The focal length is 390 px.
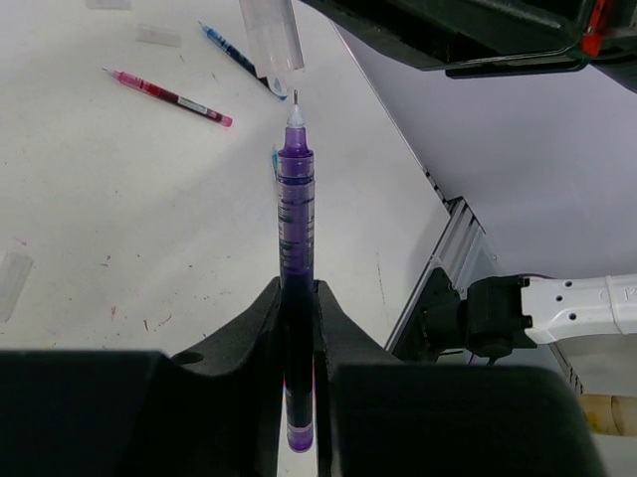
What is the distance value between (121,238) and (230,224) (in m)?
0.103

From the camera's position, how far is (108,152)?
1.063 feet

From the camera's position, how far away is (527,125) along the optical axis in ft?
1.950

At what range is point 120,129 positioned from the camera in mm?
335

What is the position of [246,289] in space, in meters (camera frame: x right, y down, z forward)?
(-0.069, 0.047, 0.378)

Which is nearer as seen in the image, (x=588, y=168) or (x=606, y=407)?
(x=588, y=168)

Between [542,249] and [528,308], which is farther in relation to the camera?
[542,249]

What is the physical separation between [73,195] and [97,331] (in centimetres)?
10.6

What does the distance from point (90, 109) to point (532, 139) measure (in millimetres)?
598

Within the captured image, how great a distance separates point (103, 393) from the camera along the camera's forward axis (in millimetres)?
33

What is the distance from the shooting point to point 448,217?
679 millimetres

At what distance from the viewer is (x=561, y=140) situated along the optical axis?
0.581 m

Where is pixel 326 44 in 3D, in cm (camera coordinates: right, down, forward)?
(1.4, -29.0, 56.9)

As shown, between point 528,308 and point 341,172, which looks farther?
point 341,172

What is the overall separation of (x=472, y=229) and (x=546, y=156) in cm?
17.4

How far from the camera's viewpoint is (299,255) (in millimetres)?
107

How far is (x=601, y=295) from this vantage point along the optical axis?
383 millimetres

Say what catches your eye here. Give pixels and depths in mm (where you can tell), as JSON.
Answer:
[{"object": "purple pen", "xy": [296, 229], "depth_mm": 103}, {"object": "clear cap", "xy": [271, 34]}, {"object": "worktop", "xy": [120, 220], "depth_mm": 317}]
